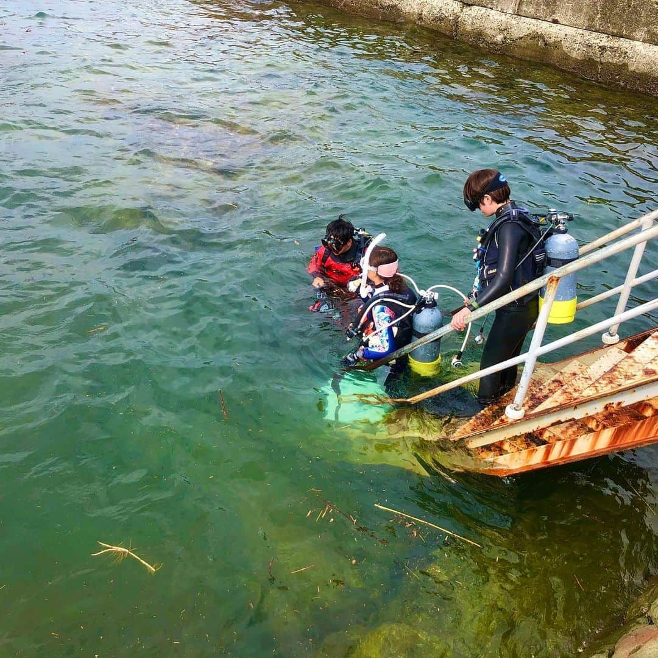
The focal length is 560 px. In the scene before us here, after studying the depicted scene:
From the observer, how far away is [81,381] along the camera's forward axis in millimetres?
5984

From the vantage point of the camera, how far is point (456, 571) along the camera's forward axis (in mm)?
4422

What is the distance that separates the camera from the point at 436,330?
5.09m

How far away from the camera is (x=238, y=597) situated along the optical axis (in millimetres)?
4227

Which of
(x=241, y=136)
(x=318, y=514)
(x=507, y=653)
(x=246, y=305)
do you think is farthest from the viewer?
(x=241, y=136)

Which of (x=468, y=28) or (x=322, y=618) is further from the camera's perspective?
(x=468, y=28)

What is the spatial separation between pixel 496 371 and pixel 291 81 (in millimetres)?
13209

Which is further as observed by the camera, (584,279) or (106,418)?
(584,279)

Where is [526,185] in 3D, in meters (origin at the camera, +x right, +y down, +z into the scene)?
(3.73, -2.71, 10.66)

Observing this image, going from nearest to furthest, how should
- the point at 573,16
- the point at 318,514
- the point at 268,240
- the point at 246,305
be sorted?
the point at 318,514 < the point at 246,305 < the point at 268,240 < the point at 573,16

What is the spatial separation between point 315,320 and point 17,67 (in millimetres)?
12620

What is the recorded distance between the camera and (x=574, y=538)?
468 cm

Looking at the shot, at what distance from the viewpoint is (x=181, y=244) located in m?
8.52

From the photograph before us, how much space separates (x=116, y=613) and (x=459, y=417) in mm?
3424

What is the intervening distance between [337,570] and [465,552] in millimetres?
1046

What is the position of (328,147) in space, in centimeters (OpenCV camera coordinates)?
(-1, -391, 1214)

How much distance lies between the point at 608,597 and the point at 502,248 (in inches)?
110

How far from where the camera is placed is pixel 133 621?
401 centimetres

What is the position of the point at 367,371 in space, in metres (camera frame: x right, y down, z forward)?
(0.42, 0.48, 6.28)

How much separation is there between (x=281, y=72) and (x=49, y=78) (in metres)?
6.16

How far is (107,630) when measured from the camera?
13.0 ft

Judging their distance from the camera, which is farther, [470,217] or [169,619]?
[470,217]

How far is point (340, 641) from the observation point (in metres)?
3.97
